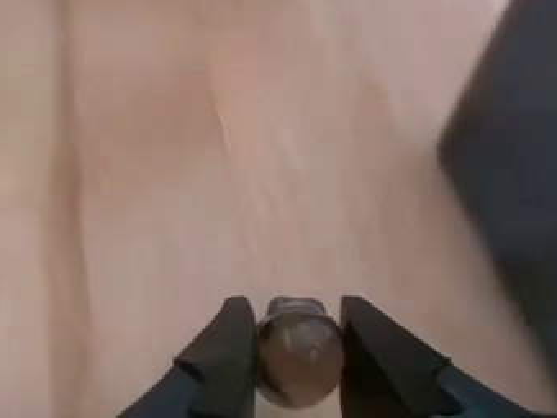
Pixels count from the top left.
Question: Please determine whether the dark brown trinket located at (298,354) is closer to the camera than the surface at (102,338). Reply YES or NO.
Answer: YES.

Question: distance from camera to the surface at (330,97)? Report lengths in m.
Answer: 0.197

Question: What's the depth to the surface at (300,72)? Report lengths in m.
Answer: 0.201

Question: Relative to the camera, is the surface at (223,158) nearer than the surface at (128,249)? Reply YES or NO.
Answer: NO.

